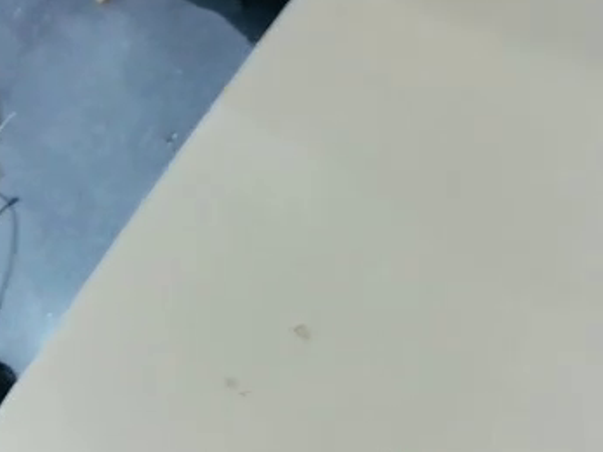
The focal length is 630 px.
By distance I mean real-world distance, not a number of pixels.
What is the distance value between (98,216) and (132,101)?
1.105ft

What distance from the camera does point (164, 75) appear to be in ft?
5.400

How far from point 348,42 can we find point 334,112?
0.051 meters

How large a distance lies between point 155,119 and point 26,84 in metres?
0.636

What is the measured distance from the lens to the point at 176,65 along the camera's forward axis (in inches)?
64.63

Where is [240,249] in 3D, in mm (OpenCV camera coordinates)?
(-37, 14, 381)

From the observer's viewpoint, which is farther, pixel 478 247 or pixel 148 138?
pixel 148 138

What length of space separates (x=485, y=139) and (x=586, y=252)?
0.085 m

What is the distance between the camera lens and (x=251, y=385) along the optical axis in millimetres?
350

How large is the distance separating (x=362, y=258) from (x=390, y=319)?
0.038 m

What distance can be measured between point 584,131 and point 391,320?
0.488 ft

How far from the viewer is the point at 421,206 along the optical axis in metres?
0.347

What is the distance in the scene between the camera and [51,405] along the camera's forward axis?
0.399 metres

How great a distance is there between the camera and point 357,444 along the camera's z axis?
316 millimetres

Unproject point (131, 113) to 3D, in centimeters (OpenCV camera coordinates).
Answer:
(-45.7, -31.0, 165.5)

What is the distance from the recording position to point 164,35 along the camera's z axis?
170.7 centimetres

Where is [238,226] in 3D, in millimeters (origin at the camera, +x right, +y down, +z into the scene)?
(-38, 0, 388)

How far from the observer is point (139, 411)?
0.371 metres

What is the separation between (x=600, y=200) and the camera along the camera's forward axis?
0.308m
